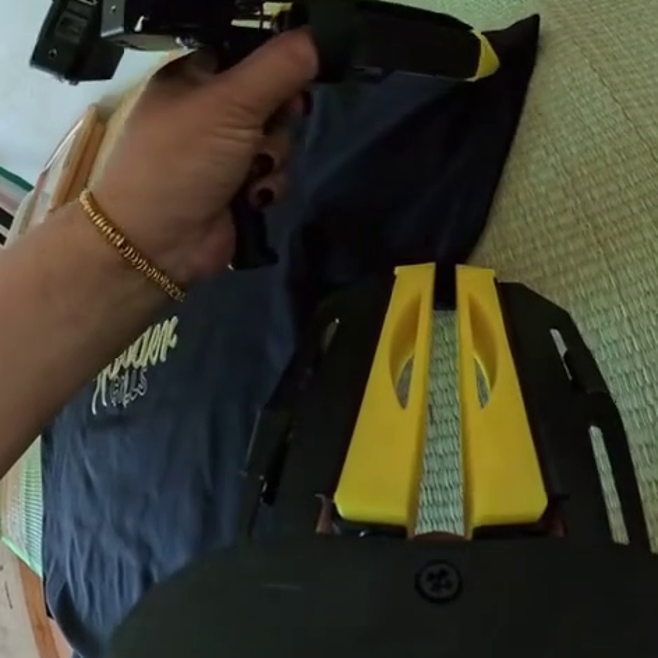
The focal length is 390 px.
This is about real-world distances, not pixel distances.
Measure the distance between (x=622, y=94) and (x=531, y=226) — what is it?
0.105 meters

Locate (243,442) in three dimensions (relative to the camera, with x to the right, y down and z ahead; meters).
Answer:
(-0.059, 0.075, 0.262)

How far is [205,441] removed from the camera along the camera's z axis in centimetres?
29.1

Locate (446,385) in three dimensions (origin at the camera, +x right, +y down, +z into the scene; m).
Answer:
(0.056, 0.028, 0.185)

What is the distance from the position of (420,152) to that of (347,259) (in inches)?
3.22

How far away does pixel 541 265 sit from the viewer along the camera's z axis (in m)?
0.168

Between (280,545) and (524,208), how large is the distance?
0.626 ft

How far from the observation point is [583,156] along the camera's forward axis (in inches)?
6.46

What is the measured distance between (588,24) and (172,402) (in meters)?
0.441

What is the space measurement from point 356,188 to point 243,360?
0.466 feet

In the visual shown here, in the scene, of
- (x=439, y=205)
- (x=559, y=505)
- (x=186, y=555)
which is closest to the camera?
(x=559, y=505)

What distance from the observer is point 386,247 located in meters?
0.223

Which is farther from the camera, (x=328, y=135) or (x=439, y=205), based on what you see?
(x=328, y=135)

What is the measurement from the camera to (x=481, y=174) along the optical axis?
0.193m

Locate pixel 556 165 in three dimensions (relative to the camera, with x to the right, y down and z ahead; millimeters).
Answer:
(119, -88, 173)

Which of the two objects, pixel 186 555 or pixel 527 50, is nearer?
pixel 527 50

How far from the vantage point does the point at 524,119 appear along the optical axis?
19.2cm

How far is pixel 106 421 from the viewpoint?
420 millimetres

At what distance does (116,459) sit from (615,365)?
17.46 inches

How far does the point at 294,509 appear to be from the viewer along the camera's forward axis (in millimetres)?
66

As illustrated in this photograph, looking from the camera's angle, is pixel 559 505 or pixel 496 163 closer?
pixel 559 505

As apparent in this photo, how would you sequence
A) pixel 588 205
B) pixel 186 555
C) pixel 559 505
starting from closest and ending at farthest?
pixel 559 505
pixel 588 205
pixel 186 555

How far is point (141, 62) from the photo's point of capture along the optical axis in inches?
31.22
